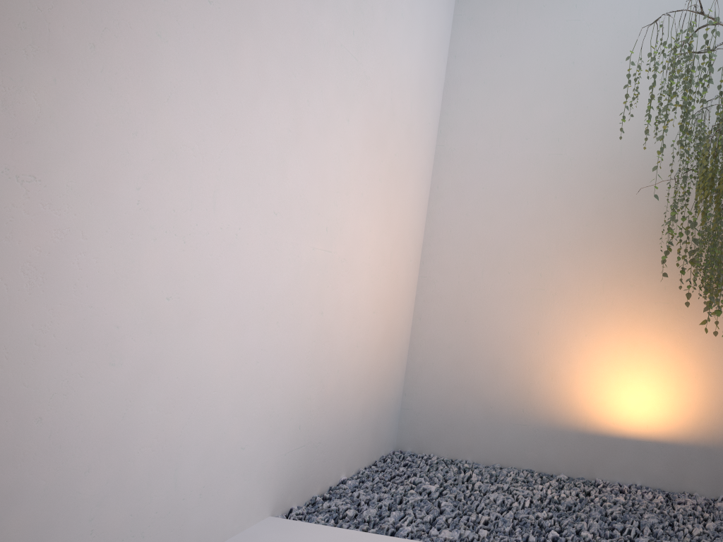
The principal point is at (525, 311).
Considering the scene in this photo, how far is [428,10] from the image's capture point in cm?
349

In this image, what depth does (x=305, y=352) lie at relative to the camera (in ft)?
8.42

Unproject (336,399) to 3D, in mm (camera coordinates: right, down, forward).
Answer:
(-942, 438, 2935)

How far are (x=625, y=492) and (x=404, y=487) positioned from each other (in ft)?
4.25

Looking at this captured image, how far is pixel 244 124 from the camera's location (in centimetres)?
197

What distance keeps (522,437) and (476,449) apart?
31 centimetres

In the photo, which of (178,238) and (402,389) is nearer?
(178,238)

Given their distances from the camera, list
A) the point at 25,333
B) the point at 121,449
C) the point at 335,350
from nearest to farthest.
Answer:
the point at 25,333
the point at 121,449
the point at 335,350

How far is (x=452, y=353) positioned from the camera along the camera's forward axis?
153 inches

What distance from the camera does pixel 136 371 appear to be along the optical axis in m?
1.65

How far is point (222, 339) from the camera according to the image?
6.56 ft

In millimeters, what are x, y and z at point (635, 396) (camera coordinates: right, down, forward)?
(682, 534, 3723)

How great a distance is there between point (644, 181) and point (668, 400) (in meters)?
1.39

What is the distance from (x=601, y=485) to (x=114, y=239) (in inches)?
113

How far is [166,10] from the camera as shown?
1589 millimetres

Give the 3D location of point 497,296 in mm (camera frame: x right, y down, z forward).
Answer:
(-205, -98, 3856)

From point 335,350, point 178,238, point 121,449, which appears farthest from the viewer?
point 335,350

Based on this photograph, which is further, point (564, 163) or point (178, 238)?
point (564, 163)

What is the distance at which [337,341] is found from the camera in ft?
9.41

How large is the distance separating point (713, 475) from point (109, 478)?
311 cm

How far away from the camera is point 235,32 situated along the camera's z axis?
6.13ft

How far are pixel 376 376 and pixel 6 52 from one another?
2406 millimetres

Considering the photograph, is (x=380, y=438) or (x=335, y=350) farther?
(x=380, y=438)
